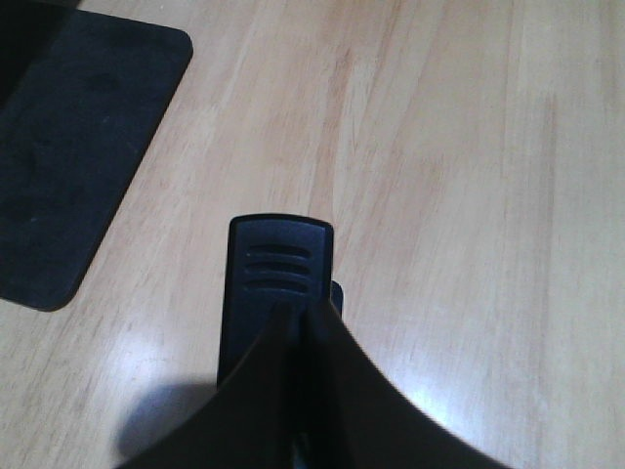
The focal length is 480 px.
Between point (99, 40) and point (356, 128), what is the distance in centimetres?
16.7

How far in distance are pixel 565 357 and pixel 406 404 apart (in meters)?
0.17

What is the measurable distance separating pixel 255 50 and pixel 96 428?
0.23 m

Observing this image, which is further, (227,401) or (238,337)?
(238,337)

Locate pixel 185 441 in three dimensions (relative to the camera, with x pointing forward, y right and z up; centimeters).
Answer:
(6.3, -1.5, -2.9)

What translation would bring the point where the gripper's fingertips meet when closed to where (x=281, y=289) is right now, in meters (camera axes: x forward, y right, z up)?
(0.014, -0.006, 0.009)

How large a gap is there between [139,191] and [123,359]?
8.9 cm

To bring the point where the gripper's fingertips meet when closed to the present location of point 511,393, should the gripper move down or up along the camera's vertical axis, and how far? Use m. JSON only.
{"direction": "down", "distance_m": 0.044}

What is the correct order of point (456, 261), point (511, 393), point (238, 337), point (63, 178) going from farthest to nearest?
point (63, 178)
point (456, 261)
point (511, 393)
point (238, 337)

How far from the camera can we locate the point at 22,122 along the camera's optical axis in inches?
11.00

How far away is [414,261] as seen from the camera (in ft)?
0.76

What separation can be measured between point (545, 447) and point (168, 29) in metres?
0.29

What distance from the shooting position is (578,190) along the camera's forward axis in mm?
240

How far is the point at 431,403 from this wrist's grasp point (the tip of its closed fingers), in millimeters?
112

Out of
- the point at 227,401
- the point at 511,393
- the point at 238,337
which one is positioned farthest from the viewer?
the point at 511,393

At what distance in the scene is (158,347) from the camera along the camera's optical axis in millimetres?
224

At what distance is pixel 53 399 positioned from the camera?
0.22 metres

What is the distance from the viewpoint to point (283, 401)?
0.245ft

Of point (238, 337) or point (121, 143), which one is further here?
point (121, 143)

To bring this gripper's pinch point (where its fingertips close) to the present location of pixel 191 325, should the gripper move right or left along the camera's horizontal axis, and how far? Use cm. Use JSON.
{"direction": "left", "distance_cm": 5.1}

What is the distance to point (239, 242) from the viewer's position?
14.0cm

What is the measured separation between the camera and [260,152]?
0.876 ft

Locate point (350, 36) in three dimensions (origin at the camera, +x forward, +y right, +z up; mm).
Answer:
(302, 31, 112)

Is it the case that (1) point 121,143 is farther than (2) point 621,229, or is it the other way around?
(1) point 121,143

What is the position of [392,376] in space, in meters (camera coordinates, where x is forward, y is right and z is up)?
(0.210, 0.040, -0.070)

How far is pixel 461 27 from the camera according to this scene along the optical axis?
296mm

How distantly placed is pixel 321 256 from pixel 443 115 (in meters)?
0.16
